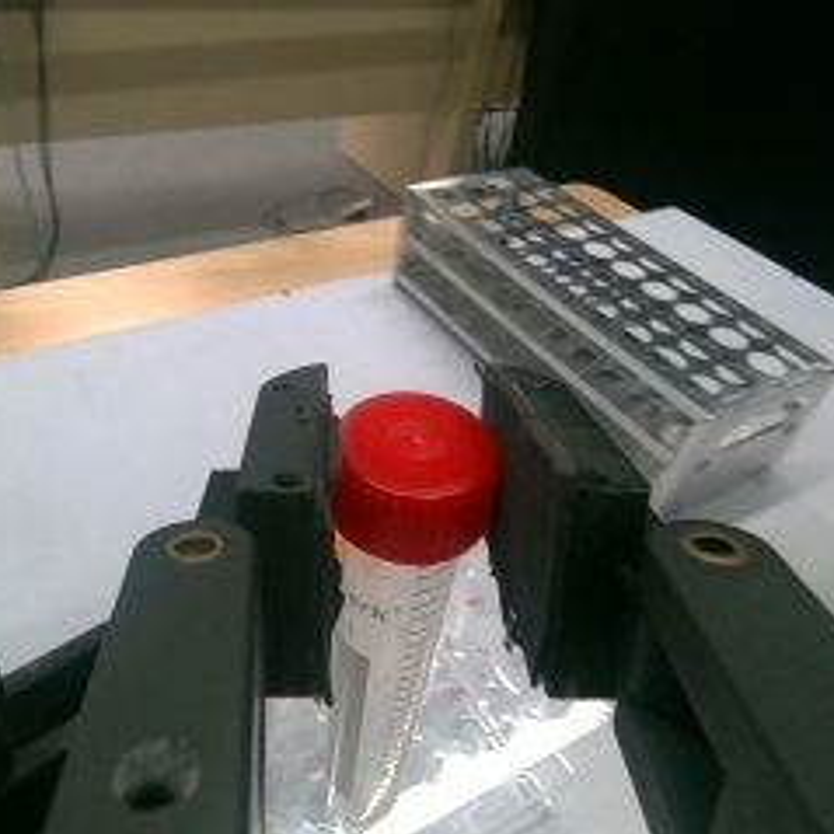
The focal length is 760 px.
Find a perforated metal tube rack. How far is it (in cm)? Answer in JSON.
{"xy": [560, 298], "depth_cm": 39.5}
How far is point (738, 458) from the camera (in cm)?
37.3
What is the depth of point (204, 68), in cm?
149.8
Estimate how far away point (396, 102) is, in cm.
172.8
